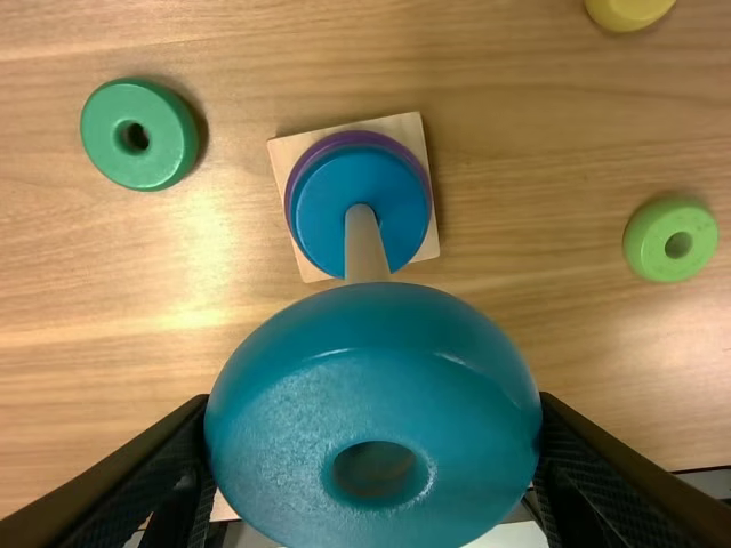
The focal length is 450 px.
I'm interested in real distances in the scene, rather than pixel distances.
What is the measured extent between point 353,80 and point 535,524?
0.378m

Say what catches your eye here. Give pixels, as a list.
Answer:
- purple ring [356,139]
- dark green ring [104,130]
- dark blue ring [326,210]
- peg [363,242]
- light blue ring [377,344]

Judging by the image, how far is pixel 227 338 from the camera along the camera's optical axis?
297mm

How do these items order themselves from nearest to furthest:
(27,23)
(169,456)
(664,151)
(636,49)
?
(169,456) → (27,23) → (636,49) → (664,151)

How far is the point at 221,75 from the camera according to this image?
0.240 metres

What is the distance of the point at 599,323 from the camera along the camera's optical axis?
30.9 cm

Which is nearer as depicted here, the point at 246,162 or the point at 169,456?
the point at 169,456

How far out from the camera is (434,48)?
0.241m

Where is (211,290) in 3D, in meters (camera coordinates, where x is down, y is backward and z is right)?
(0.012, -0.285, -0.100)

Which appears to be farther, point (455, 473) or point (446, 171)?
point (446, 171)

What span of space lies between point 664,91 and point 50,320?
0.401m

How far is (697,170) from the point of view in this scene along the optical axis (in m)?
0.274

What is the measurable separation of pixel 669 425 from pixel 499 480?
35.2cm

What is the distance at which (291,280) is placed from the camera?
285 mm

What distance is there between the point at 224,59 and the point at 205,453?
0.222 meters

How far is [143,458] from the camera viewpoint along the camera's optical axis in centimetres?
6.5

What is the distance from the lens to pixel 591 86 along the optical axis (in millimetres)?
253

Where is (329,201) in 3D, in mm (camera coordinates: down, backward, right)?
(-33, -208, -19)
